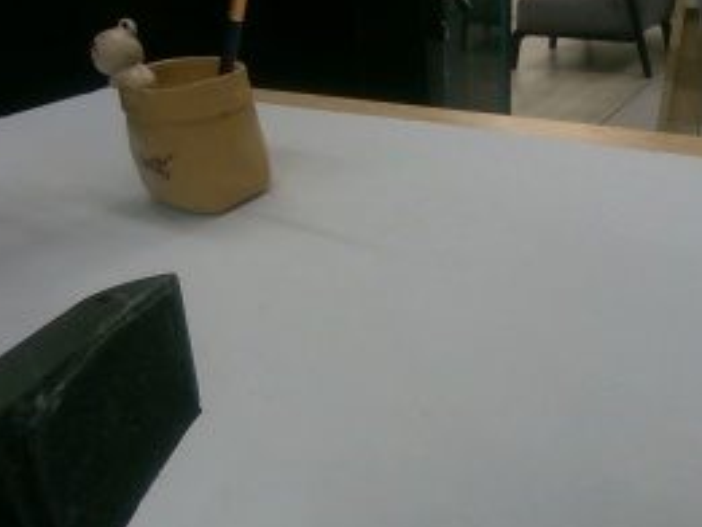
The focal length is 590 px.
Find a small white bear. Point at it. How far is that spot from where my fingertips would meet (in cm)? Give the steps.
Where the fingertips would meet: at (486, 343), depth ≈ 11.2 cm
Small white bear: at (119, 52), depth ≈ 32.5 cm
Ahead = object depth − fingertip depth = 32.5 − 11.2 = 21.3 cm
Right of the fingertips ≈ -18.8 cm
Down from the fingertips ≈ -15.0 cm
Straight-line distance = √(ahead² + right² + down²) = √(21.3² + (-18.8)² + (-15.0)²) = 32.1 cm
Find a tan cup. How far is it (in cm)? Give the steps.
Position in the image: (197, 143)
Opposite edges: (134, 150), (256, 120)
Apparent size = √((256 − 134)² + (150 − 120)²) = 126 px
Actual size ≈ 7.4 cm
Depth = focal length × actual size / apparent size = 590 × 7.4 / 126 = 34.7 cm
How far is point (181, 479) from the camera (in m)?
0.19
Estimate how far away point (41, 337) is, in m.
0.07
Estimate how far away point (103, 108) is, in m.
0.59
